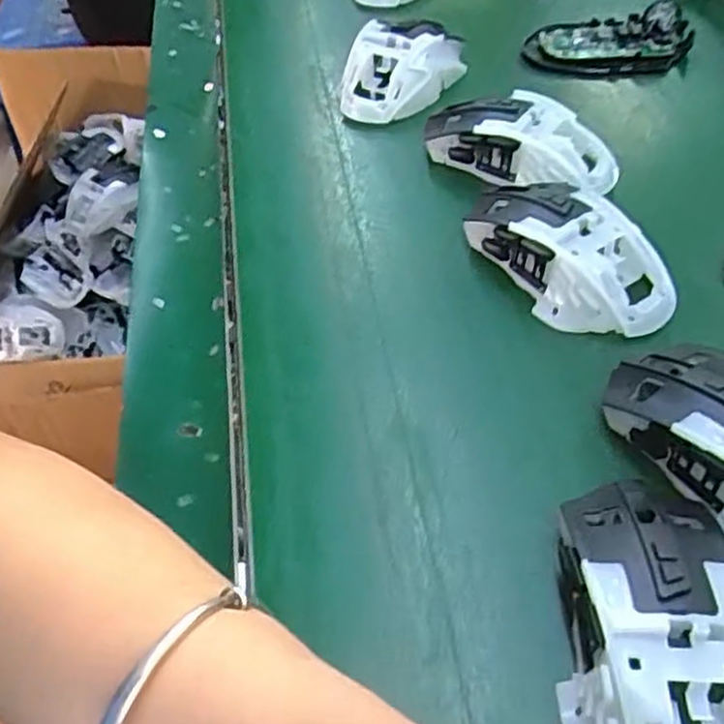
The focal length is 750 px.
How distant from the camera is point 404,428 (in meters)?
0.34

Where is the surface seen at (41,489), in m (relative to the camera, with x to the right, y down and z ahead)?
(-0.103, 0.041, 0.243)

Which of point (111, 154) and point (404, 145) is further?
point (111, 154)

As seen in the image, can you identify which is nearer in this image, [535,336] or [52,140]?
[535,336]

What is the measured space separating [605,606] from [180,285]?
0.863ft

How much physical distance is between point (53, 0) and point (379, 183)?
1135mm

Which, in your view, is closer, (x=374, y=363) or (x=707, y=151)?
(x=374, y=363)

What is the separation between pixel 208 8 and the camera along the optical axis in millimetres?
636

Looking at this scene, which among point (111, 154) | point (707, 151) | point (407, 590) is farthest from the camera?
point (111, 154)

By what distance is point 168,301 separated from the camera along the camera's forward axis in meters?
0.39

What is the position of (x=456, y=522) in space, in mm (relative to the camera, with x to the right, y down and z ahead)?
(37, 64, 300)

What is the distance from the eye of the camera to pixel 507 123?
42.2cm

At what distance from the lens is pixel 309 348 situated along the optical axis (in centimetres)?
37.0

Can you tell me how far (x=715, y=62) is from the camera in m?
0.51

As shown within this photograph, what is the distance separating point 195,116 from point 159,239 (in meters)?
0.14

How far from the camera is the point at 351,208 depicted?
429mm

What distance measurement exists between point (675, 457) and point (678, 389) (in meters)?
0.03

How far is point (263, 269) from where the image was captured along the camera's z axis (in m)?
0.41

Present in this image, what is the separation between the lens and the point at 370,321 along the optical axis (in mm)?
381

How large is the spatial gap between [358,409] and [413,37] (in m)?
0.28

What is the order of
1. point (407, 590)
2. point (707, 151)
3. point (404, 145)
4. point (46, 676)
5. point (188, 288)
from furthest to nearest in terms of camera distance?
point (707, 151) > point (404, 145) > point (188, 288) > point (407, 590) > point (46, 676)

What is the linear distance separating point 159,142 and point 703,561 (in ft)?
1.34

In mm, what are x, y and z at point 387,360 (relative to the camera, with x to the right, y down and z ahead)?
(12, -1, 367)
